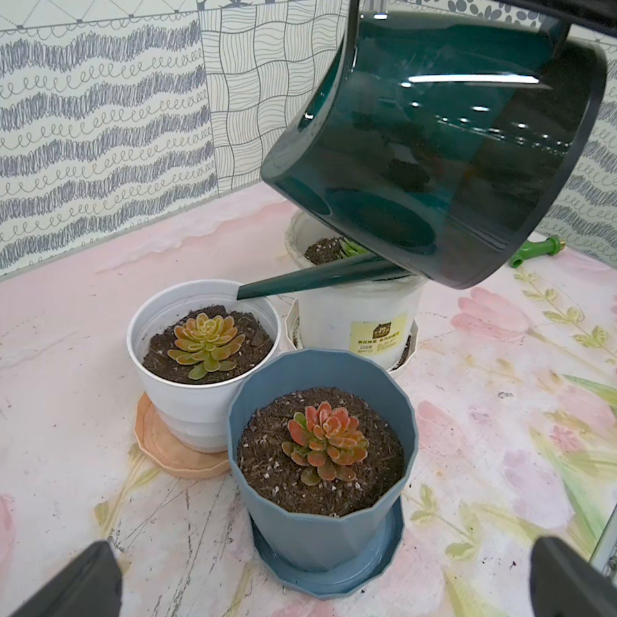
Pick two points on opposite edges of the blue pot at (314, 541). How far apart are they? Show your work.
True size ≈ 13.9 cm
Edge pixels: (234, 399), (394, 503)
Size in the image = √((394 − 234)² + (503 − 399)²) = 191 px
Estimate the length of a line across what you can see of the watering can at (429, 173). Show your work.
True size ≈ 15.9 cm
Edge pixels: (302, 112), (535, 225)
Size in the image = √((535 − 302)² + (225 − 112)²) = 259 px
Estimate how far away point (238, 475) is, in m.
0.28
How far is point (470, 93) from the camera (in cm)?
23.0
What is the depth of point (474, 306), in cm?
60.9
